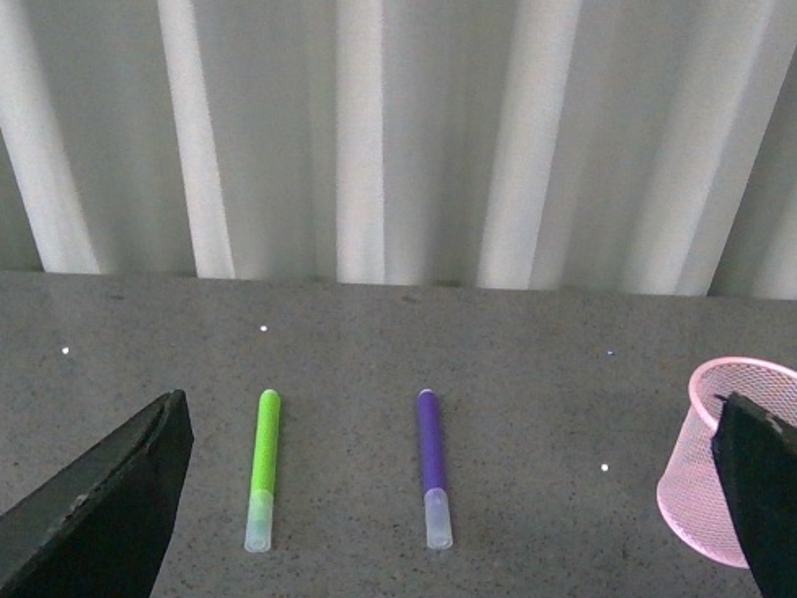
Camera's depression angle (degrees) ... 32 degrees
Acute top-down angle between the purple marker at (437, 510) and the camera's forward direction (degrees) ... 3 degrees
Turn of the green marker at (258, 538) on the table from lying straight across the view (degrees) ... 84 degrees
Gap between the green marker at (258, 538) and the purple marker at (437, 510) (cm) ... 9.6 cm
